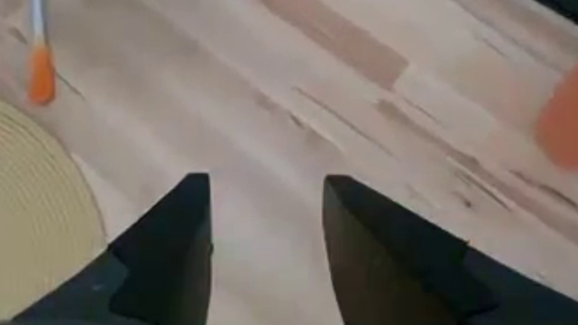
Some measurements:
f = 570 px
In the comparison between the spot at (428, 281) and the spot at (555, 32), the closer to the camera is the spot at (428, 281).
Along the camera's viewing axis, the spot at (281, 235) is 17 in out.
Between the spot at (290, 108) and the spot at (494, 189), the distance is 6 in.
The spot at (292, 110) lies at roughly 17 in from the camera.
